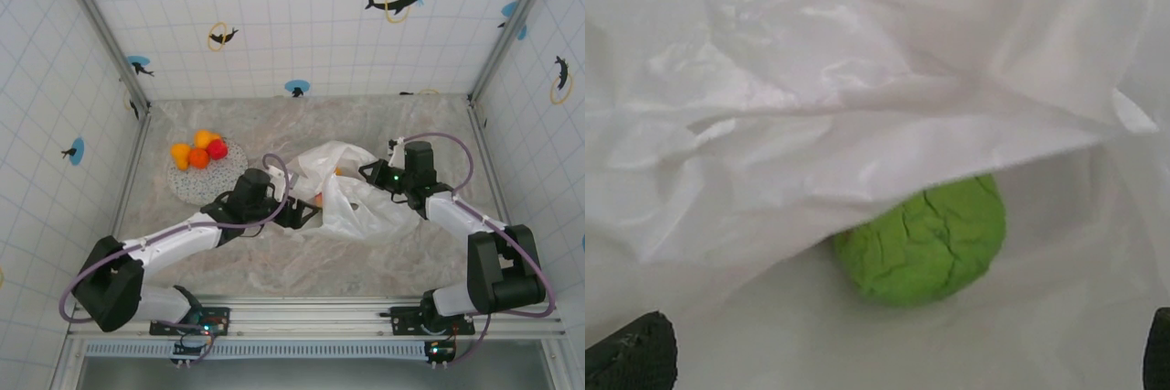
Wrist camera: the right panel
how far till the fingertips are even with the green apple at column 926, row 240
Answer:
9.1 cm
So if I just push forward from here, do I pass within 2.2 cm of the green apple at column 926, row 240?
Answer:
Nope
